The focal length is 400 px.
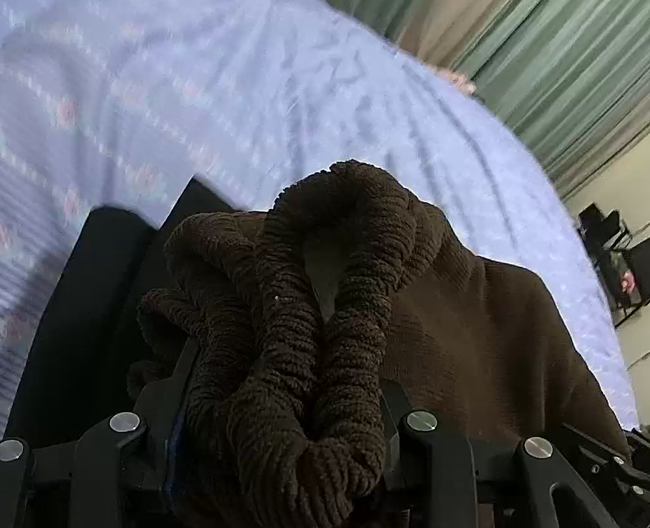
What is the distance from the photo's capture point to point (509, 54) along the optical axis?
1.91 metres

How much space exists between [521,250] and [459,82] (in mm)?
1197

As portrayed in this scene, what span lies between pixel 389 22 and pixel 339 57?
137.4 centimetres

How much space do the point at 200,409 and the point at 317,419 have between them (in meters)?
0.03

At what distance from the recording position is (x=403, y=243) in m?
0.09

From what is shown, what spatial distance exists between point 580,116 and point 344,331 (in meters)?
2.92

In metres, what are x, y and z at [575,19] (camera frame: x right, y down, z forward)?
(1.525, -1.363, 1.670)

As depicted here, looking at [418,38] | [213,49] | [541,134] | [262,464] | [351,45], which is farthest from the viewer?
[541,134]

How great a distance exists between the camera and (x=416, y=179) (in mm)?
637

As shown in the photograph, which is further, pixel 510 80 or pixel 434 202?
pixel 510 80

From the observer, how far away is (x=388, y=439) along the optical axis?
78 millimetres

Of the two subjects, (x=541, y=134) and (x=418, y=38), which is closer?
(x=418, y=38)

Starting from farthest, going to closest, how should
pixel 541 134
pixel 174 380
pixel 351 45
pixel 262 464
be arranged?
pixel 541 134 → pixel 351 45 → pixel 174 380 → pixel 262 464

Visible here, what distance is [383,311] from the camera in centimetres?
8.7

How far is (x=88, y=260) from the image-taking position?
0.665ft

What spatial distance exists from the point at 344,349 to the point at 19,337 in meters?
0.25

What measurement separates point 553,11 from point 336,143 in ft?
6.93

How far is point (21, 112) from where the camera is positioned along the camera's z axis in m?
0.19

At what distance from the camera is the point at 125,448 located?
0.07 meters

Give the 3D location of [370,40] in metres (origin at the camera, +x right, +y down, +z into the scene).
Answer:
(0.159, -0.679, 1.091)

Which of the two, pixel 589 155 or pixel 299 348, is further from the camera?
pixel 589 155

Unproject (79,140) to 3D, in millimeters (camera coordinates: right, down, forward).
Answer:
(-168, -85, 230)

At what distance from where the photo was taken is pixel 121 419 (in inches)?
2.84
